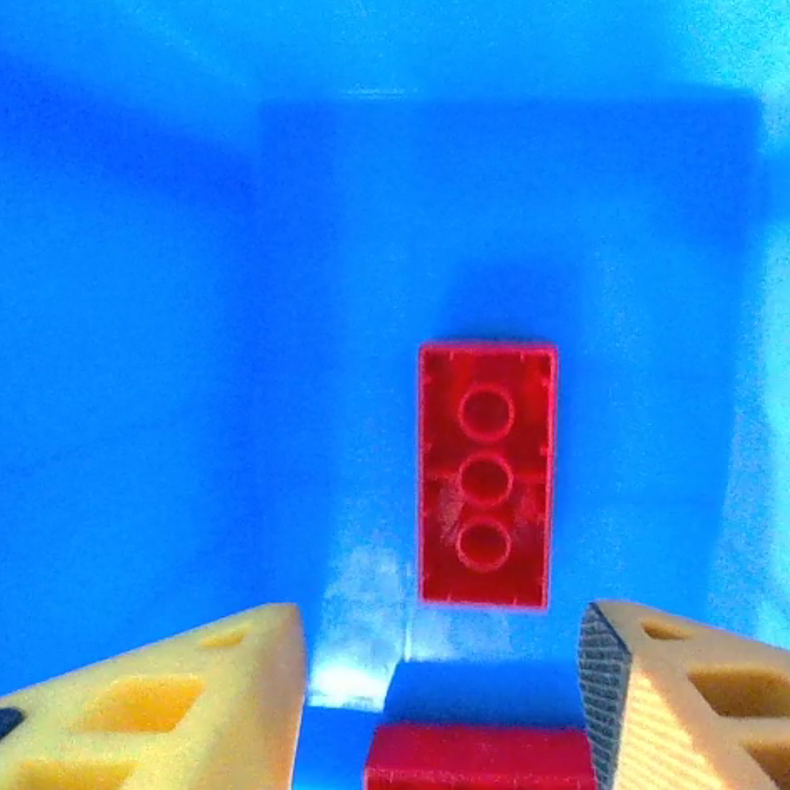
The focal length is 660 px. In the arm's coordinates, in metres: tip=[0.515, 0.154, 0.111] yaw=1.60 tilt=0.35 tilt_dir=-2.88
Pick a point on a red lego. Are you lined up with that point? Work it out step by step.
Red lego: at (486, 395)
Going straight down, the gripper lands at: (464, 500)
Offset right in the picture: about 0.005 m
Offset up in the picture: about 0.026 m
Picture right, in the arm's axes = (cos(yaw), sin(yaw)) = (cos(1.60), sin(1.60)) = (-0.029, 1.000)
Picture up, in the arm's axes = (-sin(yaw), cos(yaw)) = (-1.000, -0.029)
Move = offset right * picture right + offset up * picture up = 0.005 * (-0.029, 1.000) + 0.026 * (-1.000, -0.029) = (-0.026, 0.004) m
Goal = tip + move = (0.515, 0.154) + (-0.026, 0.004) = (0.489, 0.158) m
Length of the move = sqrt((-0.026)^2 + 0.004^2) = 0.026 m
Lined up (within 0.02 m)? 0.026 >= 0.02, so no
